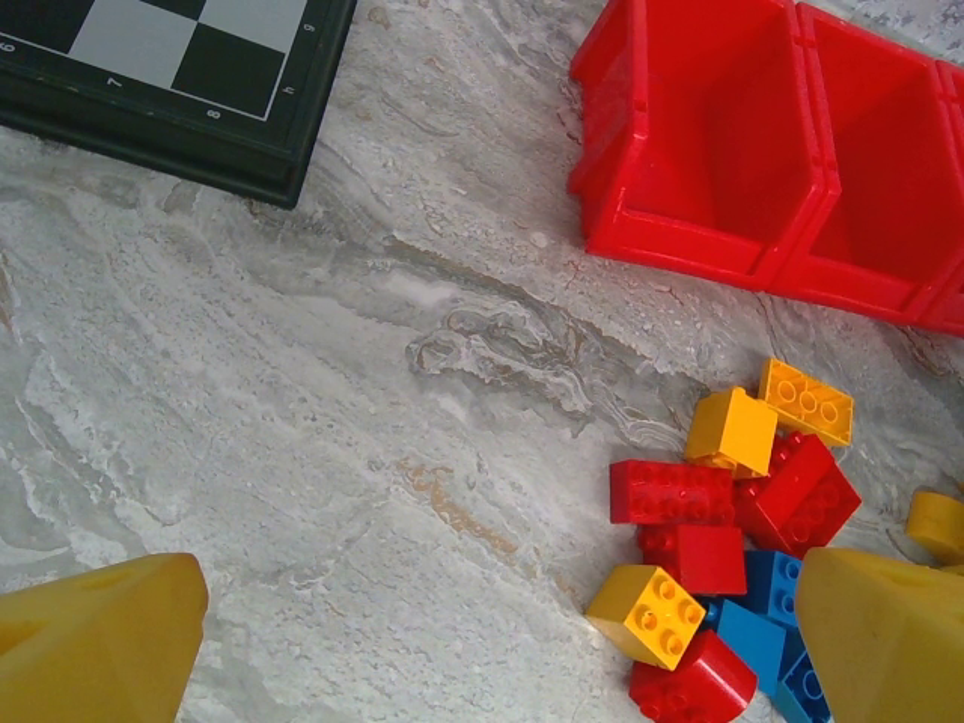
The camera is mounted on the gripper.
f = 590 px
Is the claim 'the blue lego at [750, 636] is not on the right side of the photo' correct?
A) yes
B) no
B)
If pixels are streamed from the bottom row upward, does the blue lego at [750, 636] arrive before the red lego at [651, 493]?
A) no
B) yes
B)
